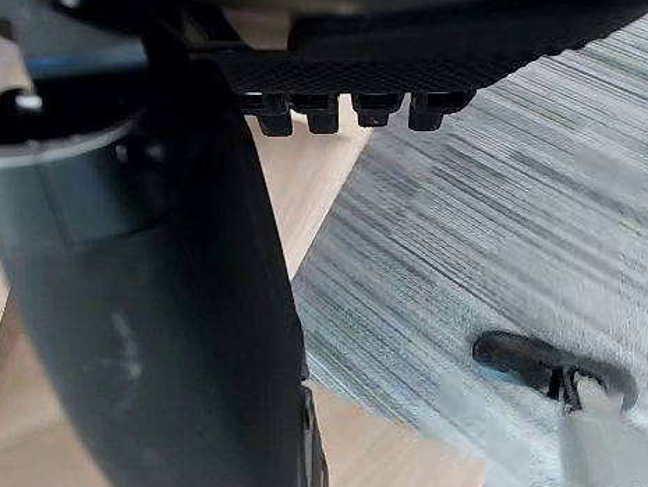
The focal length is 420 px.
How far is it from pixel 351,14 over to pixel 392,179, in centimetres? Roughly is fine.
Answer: 61 centimetres
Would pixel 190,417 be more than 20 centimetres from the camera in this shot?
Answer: No
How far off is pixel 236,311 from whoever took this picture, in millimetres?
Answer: 63 millimetres
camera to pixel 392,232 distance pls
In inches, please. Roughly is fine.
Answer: 26 inches
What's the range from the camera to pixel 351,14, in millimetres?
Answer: 61 millimetres
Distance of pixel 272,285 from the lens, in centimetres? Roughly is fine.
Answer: 7 centimetres
